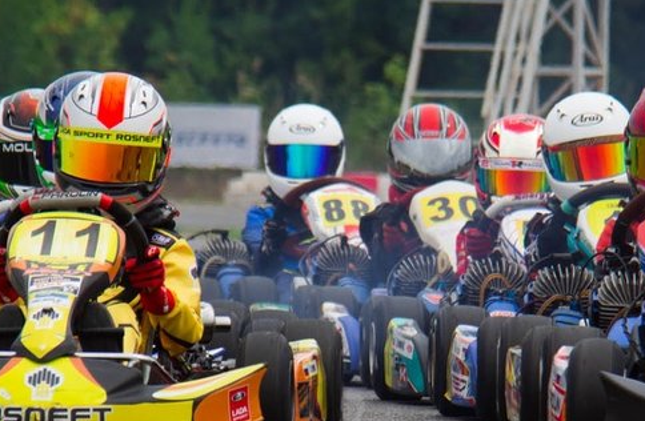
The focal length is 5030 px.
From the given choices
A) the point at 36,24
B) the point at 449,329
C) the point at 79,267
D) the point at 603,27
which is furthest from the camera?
the point at 36,24

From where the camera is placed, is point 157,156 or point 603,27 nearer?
point 157,156

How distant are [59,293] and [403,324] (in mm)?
6891

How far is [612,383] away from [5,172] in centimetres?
694

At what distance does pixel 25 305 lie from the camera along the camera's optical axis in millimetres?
16600

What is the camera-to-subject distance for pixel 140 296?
17.6m

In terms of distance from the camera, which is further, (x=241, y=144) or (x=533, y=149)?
(x=241, y=144)

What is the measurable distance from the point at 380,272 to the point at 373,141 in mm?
48923

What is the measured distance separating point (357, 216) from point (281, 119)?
4.39 ft

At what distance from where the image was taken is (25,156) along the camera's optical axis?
2232cm

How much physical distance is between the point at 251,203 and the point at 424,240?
35240 millimetres

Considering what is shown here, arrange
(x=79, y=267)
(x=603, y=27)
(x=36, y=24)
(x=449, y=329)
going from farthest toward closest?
1. (x=36, y=24)
2. (x=603, y=27)
3. (x=449, y=329)
4. (x=79, y=267)

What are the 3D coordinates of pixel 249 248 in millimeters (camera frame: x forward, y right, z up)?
(29129, -420, -220)

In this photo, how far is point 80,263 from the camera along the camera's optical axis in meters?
16.9

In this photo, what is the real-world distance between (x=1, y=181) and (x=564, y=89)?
41348mm

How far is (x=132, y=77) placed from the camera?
62.2 ft

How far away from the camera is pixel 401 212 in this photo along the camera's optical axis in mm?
26795

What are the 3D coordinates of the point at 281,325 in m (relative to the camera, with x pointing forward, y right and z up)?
(18.25, -0.15, -0.42)

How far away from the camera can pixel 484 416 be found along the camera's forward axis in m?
20.2

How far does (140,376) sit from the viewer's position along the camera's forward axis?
53.7 ft

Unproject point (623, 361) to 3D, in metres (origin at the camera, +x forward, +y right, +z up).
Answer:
(16.32, 0.97, -0.49)

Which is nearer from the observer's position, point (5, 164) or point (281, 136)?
point (5, 164)

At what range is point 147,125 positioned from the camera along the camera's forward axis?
18.4 metres
